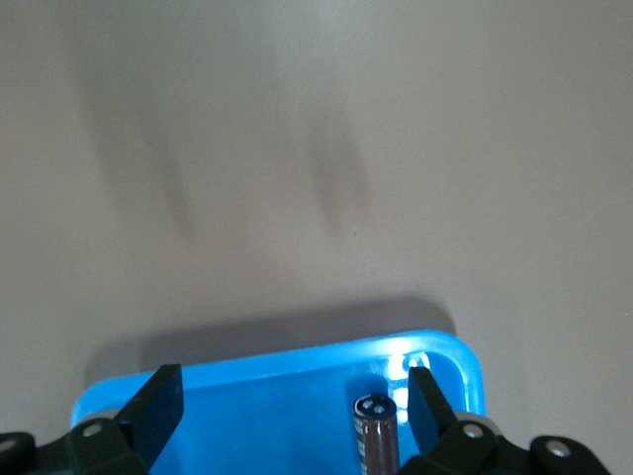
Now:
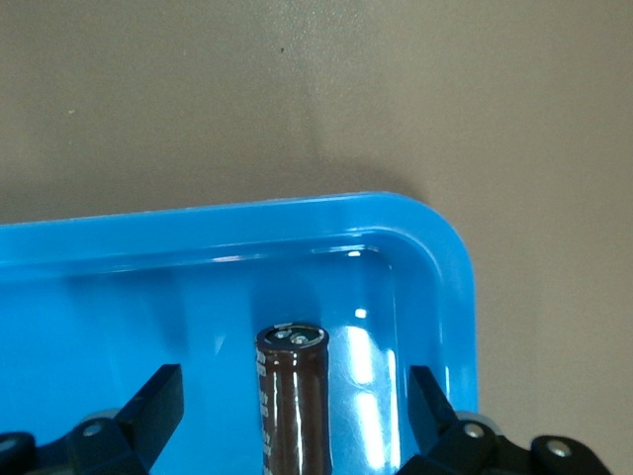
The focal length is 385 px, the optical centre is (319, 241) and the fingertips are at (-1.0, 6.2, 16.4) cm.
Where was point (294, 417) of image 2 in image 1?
[380, 456]
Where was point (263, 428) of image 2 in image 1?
[362, 462]
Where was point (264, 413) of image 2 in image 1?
[362, 453]
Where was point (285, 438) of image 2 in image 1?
[376, 468]
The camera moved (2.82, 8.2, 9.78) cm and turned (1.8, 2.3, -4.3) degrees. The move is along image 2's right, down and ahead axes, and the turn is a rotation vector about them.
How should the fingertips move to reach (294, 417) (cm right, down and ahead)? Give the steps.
Same point in image 1: (380, 456)
Lens distortion: small
With the camera's turn undone = (380, 456) rotated by (-1.8, -2.3, 4.3) degrees = (348, 475)
Parallax in y = 475 - 417 = 58 px
Pixels from centre = 475 - 241 = 234 px
Depth = (focal length * move down - pixels from centre * move ahead) / parallax = (385 * 8.2 - 234 * 9.78) / 58 = (3157 - 2288.52) / 58 = 868.48 / 58 = 15.0 cm
Right of the camera = (x - centre x) * depth / focal length = (294 - 319) * 15.0 / 385 = -1.0 cm
Down from the camera = (y - centre y) * depth / focal length = (417 - 241) * 15.0 / 385 = 6.9 cm
From the fingertips = (right, down, depth) - fingertips = (-1.0, 6.9, 15.0) - (-1.0, 6.2, 16.4) = (0.0, 0.7, -1.4) cm
Between the fingers? yes
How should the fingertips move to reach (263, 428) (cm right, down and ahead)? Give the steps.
Same point in image 1: (362, 462)
Lens distortion: small
With the camera's turn undone = (362, 462) rotated by (-1.8, -2.3, 4.3) degrees = (330, 480)
Parallax in x = 330 - 263 = 67 px
Pixels from centre = 330 - 319 = 11 px
Depth = (focal length * move right - pixels from centre * move ahead) / parallax = (385 * 2.82 - 11 * 9.78) / 67 = (1085.7 - 107.58) / 67 = 978.12 / 67 = 14.6 cm
Right of the camera = (x - centre x) * depth / focal length = (263 - 319) * 14.6 / 385 = -2.1 cm
Down from the camera = (y - centre y) * depth / focal length = (428 - 241) * 14.6 / 385 = 7.1 cm
From the fingertips = (right, down, depth) - fingertips = (-2.1, 7.1, 14.6) - (-1.0, 6.2, 16.4) = (-1.1, 0.9, -1.8) cm
Between the fingers? yes
